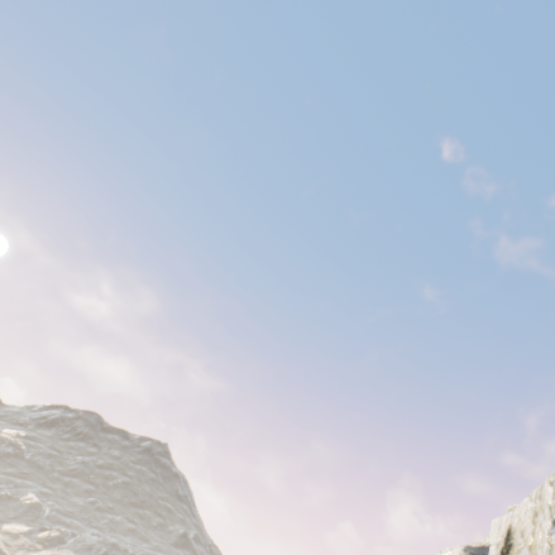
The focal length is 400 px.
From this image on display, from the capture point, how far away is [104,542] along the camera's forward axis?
65.9 m

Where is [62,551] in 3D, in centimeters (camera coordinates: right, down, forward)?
(-2923, 3831, 5912)

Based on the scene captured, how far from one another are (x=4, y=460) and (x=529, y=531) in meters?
92.8

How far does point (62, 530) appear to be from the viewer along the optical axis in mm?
64554

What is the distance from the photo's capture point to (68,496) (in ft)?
270

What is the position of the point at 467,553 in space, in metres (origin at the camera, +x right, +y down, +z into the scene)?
(10.37, 14.83, 20.70)

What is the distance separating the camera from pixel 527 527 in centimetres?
1682

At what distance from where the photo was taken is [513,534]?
725 inches

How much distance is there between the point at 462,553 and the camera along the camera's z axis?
68.0 ft

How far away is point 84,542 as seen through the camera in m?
63.9

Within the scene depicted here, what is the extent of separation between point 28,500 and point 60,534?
10.4 m

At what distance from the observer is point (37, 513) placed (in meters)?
67.3

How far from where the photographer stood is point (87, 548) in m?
62.5

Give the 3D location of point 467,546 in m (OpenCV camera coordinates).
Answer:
(10.51, 14.69, 20.99)
